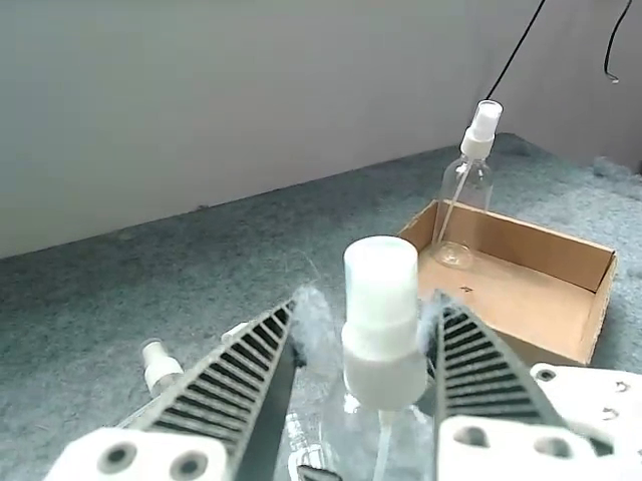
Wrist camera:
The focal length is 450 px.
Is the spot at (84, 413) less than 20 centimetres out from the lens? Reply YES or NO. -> NO
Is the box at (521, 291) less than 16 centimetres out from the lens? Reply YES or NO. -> NO
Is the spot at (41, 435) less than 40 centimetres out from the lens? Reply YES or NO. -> YES
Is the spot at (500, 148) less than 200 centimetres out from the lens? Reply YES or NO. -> YES
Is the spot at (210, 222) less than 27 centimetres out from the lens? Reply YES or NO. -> NO
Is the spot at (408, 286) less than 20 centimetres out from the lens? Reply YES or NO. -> YES
